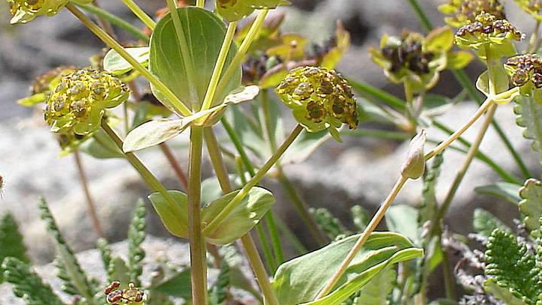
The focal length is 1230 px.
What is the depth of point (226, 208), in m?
0.154
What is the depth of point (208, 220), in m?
0.156
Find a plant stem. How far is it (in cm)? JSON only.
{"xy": [169, 1], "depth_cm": 15.9}
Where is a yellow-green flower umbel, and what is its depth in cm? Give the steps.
Location: (418, 58)
Edges: (372, 61), (471, 54)
Size in pixels = sqrt((471 - 372)**2 + (61 - 54)**2) = 99 px
Real size ~ 1.7 cm
Distance from the camera = focal length * real size / size in pixels = 1230 * 1.7 / 99 = 21.1 cm
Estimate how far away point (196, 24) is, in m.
0.164
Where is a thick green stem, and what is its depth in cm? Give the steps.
Location: (129, 59)
Edges: (67, 5), (189, 113)
Size in pixels = sqrt((189 - 67)**2 + (113 - 5)**2) = 163 px
Real size ~ 2.1 cm
Distance from the camera = focal length * real size / size in pixels = 1230 * 2.1 / 163 = 15.8 cm
